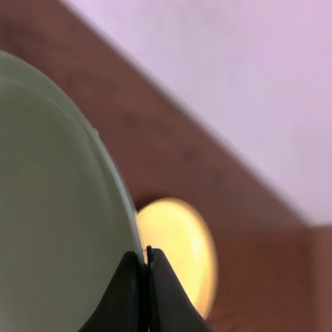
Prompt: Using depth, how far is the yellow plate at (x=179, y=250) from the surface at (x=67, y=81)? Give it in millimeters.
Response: Best guess: 288 millimeters.

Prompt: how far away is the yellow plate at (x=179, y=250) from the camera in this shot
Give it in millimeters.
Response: About 451 millimeters.

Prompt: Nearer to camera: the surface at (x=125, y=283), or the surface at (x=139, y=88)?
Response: the surface at (x=125, y=283)

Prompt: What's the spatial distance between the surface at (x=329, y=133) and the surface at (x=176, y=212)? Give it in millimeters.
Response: Estimated: 301 millimeters.

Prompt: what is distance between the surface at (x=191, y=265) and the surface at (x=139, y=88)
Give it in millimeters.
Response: Just about 288 millimeters.

